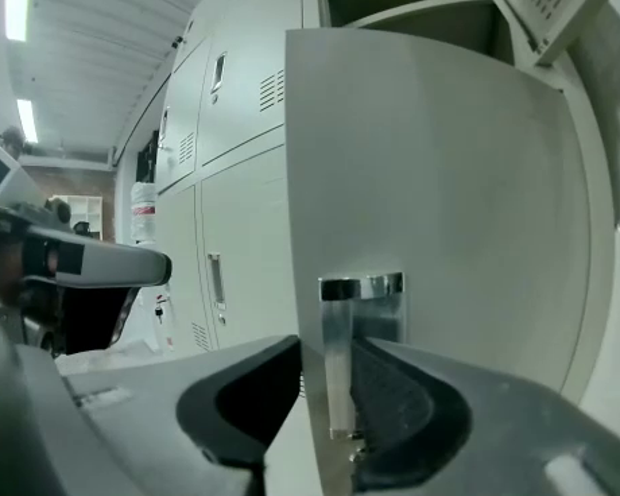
Prompt: What's the z-distance of the spot at (x=173, y=283) from the camera?
Response: around 504mm

Prompt: What's the z-distance of the spot at (x=152, y=143) from the camera?
Response: around 2576mm

Prompt: What's the z-distance of the spot at (x=221, y=229) from the camera?
Response: around 349mm

Prompt: What's the z-distance of the spot at (x=248, y=174) from the camera?
Response: around 299mm

Prompt: What's the z-distance of the spot at (x=170, y=178) from the camera?
Response: around 470mm

Prompt: What's the z-distance of the spot at (x=214, y=338) from the camera?
Response: around 407mm

Prompt: is the camera less than 820mm away from the spot at (x=159, y=105)
Response: no

Prompt: How much distance lies between the spot at (x=214, y=338) and the spot at (x=221, y=229), point to point?
Response: around 241mm

